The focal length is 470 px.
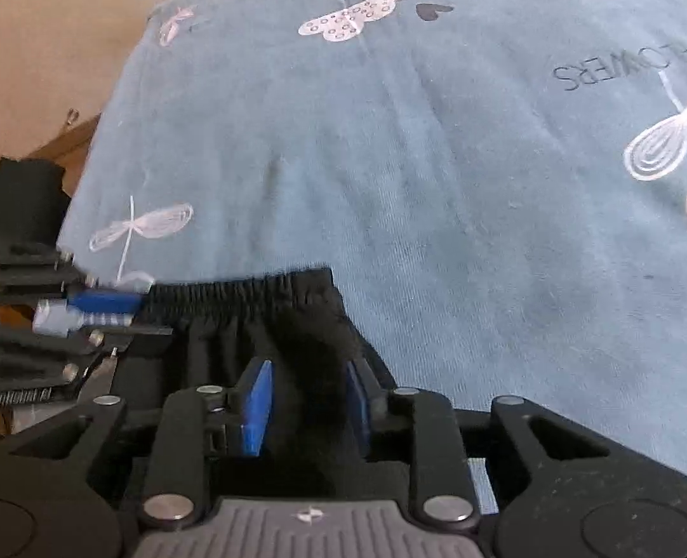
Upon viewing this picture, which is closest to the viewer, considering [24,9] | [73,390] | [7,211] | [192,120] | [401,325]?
[73,390]

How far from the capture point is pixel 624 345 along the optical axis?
0.669 feet

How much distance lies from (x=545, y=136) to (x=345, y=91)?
171 millimetres

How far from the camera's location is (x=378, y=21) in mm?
422

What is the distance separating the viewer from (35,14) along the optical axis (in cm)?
108.8

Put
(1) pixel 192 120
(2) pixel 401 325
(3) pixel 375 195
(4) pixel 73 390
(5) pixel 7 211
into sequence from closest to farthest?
(4) pixel 73 390 → (2) pixel 401 325 → (3) pixel 375 195 → (1) pixel 192 120 → (5) pixel 7 211

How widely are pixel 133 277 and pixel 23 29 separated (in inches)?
55.46

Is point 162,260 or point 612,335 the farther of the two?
point 162,260

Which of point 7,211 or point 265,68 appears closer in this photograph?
point 265,68

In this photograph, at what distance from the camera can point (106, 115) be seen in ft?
1.716

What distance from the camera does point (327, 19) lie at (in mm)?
457

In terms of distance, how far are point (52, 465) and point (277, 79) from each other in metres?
0.421

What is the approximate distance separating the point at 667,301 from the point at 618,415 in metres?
0.067

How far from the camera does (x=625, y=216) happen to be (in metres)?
0.237

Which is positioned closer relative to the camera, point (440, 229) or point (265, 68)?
point (440, 229)

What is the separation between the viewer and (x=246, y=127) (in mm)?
391

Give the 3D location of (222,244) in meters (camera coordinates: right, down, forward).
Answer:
(-0.084, -0.024, 0.324)

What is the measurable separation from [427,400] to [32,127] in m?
1.905

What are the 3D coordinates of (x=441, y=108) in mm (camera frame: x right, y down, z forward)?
(73, -124, 326)

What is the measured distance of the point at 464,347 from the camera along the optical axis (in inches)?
9.16

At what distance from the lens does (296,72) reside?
0.414m

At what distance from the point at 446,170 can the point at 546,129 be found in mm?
78

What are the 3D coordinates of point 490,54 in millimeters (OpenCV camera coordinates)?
(123, -181, 344)
